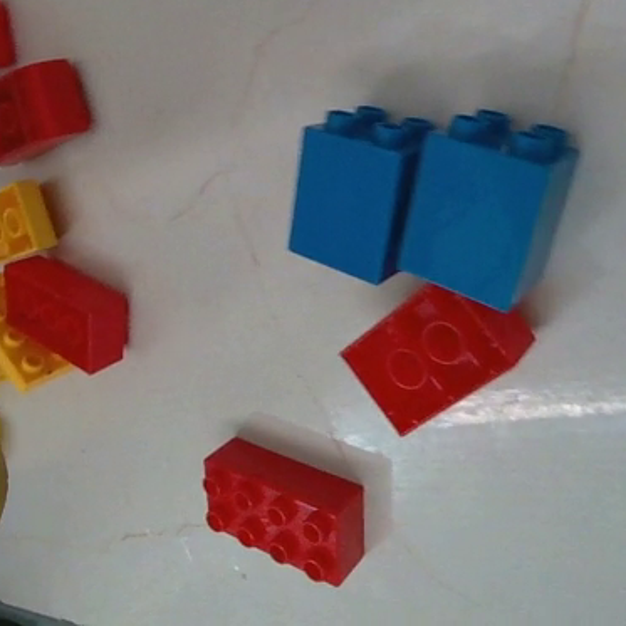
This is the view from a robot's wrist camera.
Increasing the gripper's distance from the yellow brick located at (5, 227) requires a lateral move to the right.
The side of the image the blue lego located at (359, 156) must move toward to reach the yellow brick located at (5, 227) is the left.
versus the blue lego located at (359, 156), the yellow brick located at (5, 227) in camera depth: farther
